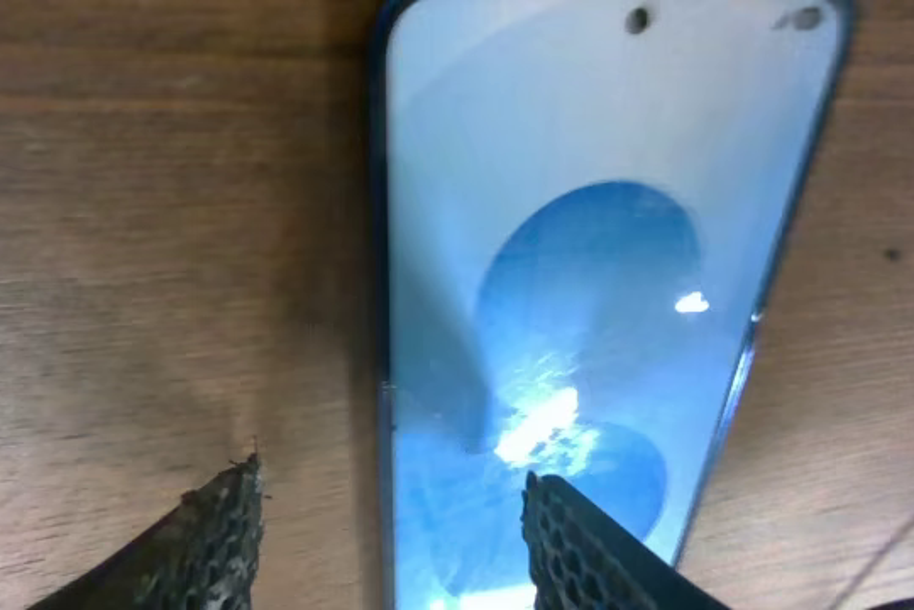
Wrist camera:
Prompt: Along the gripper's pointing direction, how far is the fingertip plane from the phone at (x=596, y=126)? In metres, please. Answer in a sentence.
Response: Along the gripper's pointing direction, the phone at (x=596, y=126) lies ahead of the fingertips by 0.016 m.

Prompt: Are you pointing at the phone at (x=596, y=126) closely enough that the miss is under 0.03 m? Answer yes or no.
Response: no

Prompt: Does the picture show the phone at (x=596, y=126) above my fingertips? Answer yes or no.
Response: Yes.

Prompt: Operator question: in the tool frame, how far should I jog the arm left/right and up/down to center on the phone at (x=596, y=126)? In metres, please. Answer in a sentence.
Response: Move the gripper 0.030 m to the right and 0.060 m up.

